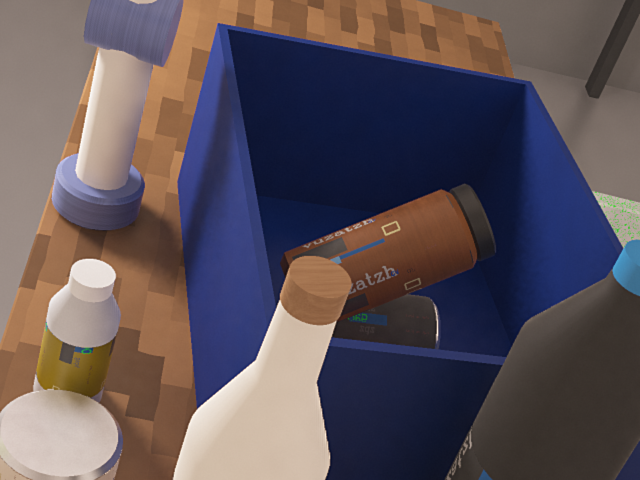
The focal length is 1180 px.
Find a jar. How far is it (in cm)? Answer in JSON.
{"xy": [405, 247], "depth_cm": 85.0}
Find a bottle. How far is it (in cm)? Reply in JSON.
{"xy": [80, 332], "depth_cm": 79.5}
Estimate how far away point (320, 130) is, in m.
1.09
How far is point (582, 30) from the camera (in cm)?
328.0
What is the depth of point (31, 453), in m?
0.76
